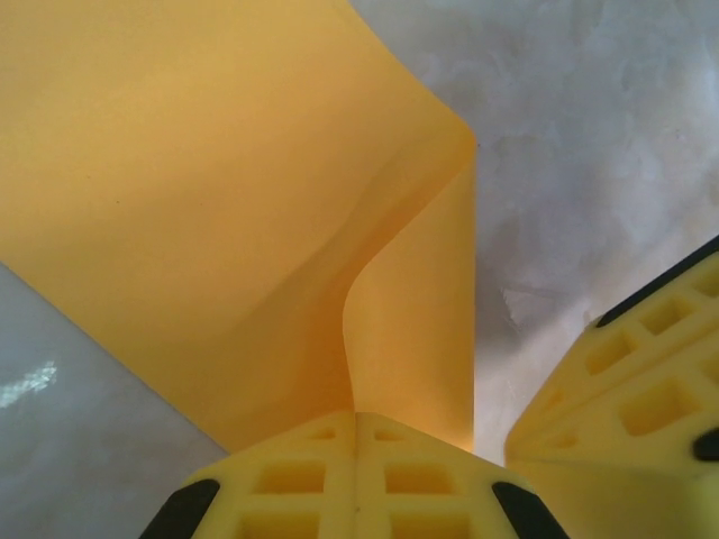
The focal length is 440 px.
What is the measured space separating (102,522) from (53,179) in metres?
0.07

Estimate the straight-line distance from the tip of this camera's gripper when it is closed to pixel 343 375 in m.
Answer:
0.02

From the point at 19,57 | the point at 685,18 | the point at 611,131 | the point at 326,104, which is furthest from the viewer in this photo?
the point at 685,18

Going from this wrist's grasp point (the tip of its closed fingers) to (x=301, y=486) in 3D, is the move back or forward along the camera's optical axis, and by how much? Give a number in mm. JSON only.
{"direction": "back", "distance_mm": 21}

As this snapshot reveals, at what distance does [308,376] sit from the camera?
104 mm

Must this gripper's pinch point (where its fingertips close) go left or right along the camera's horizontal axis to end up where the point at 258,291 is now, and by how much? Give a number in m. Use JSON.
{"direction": "left", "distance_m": 0.022}

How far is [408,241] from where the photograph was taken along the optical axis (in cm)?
11.9

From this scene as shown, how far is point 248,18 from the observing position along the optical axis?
0.10 metres

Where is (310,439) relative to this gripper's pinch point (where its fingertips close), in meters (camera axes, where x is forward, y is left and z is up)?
(-0.016, 0.008, 0.005)

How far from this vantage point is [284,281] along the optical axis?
0.10 m

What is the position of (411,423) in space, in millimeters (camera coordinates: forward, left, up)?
(117, -16, -40)

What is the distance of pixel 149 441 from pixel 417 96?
0.11 metres

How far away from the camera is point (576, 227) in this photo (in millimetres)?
148

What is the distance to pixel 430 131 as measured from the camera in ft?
0.41

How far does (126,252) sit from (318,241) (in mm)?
42

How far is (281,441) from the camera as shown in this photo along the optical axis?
0.08 metres

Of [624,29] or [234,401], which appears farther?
[624,29]

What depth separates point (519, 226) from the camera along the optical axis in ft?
0.45

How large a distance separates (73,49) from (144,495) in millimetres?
91

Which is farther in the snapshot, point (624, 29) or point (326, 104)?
point (624, 29)

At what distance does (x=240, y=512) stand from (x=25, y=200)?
2.75 inches

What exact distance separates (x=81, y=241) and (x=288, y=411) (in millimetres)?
56

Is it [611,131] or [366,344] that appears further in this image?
[611,131]

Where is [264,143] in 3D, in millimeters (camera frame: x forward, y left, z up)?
(103, 20, 30)

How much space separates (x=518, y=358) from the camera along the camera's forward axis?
0.13 metres

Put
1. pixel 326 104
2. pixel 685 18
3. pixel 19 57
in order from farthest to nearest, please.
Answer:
1. pixel 685 18
2. pixel 326 104
3. pixel 19 57

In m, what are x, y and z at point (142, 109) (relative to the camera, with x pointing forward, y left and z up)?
(0.092, 0.044, 0.034)
